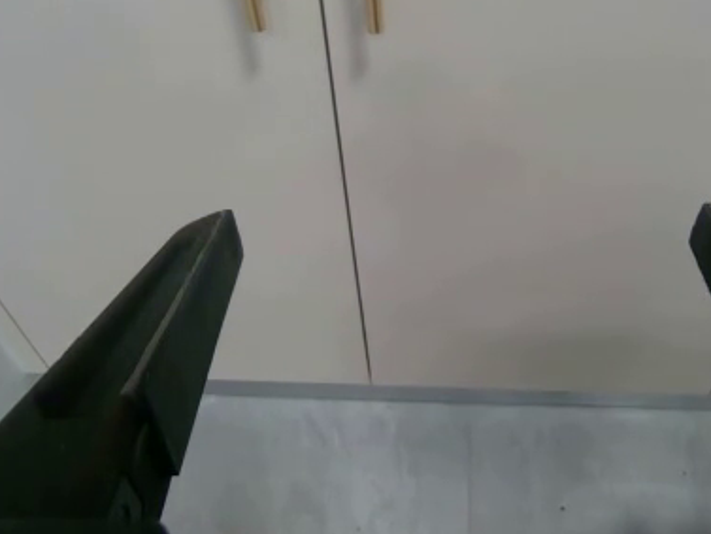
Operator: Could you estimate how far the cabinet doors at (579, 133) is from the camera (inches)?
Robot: Estimated at 16.2 in.
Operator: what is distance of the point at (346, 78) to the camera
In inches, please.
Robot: Close to 16.1 in.
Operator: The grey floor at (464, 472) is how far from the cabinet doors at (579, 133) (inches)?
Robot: approx 16.2 in
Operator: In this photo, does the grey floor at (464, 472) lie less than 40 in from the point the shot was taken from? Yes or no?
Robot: Yes
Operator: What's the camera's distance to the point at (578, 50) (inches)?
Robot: It's 14.7 in away.
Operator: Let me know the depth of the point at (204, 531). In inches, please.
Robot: Somewhere near 26.3 in.
